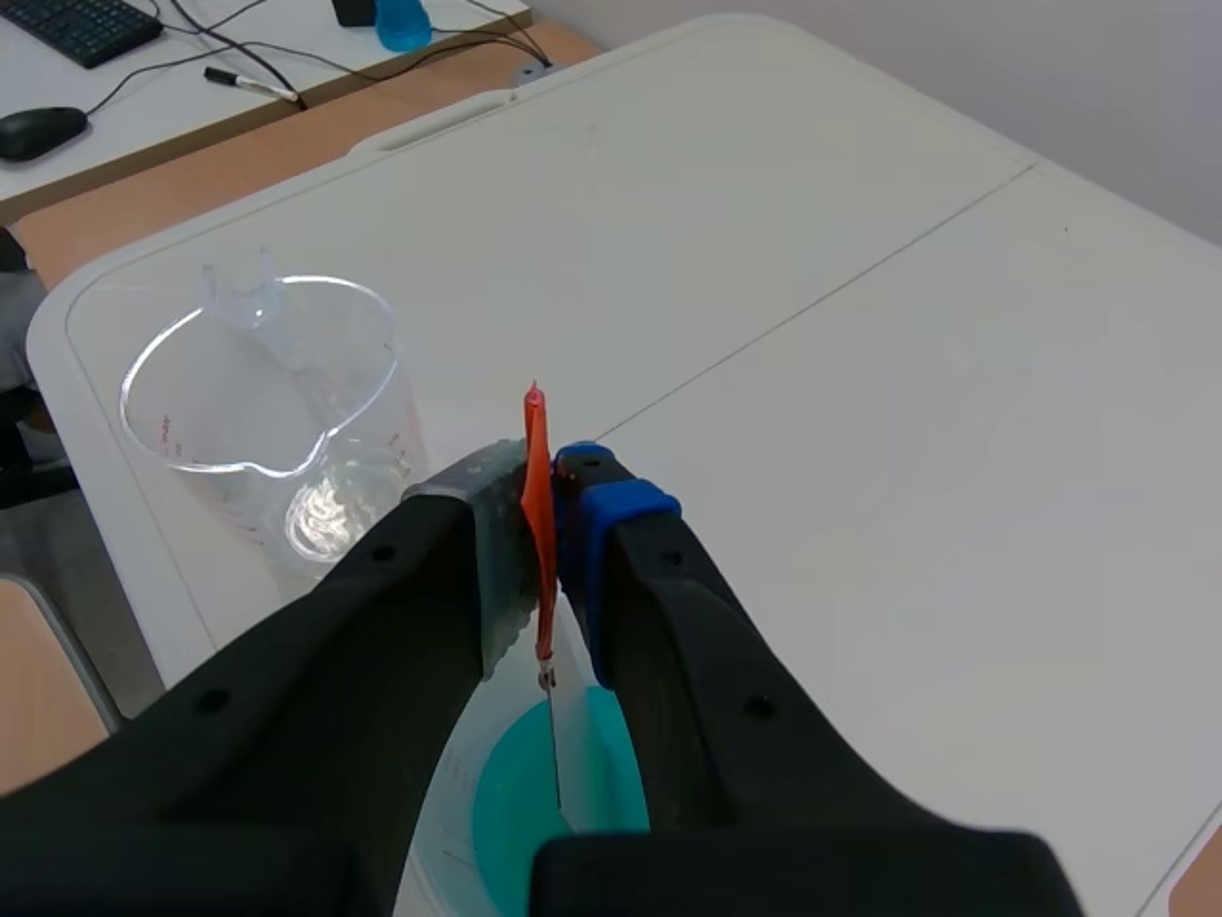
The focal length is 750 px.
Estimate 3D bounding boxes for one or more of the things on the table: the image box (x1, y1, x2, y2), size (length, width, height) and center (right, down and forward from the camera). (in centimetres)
- clear plastic measuring cup: [118, 258, 426, 577], [9.6, 9.2, 9.4], [-11.7, -0.8, 29.0] cm

